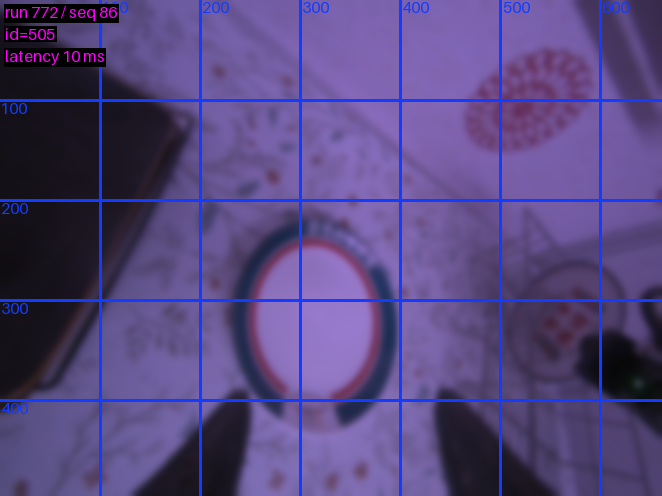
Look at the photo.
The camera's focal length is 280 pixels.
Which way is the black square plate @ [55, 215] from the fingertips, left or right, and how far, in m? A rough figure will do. left 0.17
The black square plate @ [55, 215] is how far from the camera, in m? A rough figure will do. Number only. 0.17
